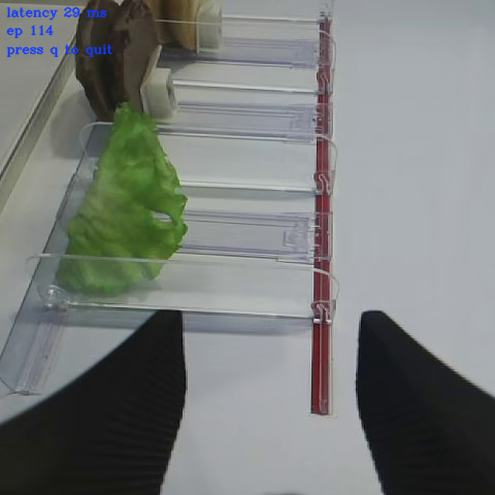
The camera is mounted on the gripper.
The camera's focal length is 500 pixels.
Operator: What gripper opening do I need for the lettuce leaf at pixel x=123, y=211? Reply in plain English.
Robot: The estimated width of the lettuce leaf at pixel x=123, y=211 is 6.3 cm.
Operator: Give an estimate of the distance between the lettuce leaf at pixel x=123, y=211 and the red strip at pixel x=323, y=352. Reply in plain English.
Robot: Taking depth into account, the lettuce leaf at pixel x=123, y=211 and the red strip at pixel x=323, y=352 are 14.3 cm apart.
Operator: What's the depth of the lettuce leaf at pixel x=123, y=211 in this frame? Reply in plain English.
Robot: Along the camera's viewing axis, the lettuce leaf at pixel x=123, y=211 is 29.2 cm out.
